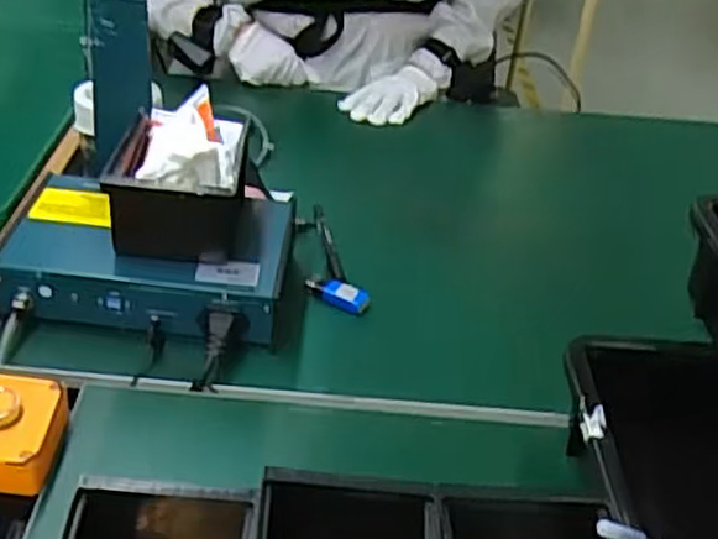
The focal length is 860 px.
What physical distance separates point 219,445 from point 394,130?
561mm

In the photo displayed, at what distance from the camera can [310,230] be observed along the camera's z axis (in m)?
0.875

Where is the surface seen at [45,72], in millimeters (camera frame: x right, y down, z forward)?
(-661, -415, 1799)

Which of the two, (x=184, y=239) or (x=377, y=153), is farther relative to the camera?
(x=377, y=153)

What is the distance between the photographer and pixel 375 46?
1.172 meters

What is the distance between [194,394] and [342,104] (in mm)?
544

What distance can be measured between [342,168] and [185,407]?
0.429 m

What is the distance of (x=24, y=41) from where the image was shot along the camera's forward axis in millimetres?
1786

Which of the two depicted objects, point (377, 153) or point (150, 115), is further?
point (377, 153)

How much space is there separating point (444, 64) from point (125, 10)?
0.497 m

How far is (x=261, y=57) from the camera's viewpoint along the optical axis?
1133mm

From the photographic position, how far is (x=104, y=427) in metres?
0.627

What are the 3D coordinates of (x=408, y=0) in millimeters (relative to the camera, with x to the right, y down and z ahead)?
(66, -357, 1149)

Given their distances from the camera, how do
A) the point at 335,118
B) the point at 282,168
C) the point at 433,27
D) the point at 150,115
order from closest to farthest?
1. the point at 150,115
2. the point at 282,168
3. the point at 335,118
4. the point at 433,27

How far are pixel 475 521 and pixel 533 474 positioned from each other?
3.15 inches

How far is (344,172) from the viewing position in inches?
39.42

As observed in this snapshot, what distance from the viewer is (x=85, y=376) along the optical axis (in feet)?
2.168

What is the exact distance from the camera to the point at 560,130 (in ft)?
4.073

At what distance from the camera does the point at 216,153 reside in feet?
2.183

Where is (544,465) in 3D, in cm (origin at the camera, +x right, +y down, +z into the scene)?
(13.7, 14.5, 64.2)

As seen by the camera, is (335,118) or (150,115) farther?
(335,118)

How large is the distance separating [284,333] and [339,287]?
0.255 feet

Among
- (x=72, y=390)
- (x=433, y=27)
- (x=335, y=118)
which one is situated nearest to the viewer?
(x=72, y=390)
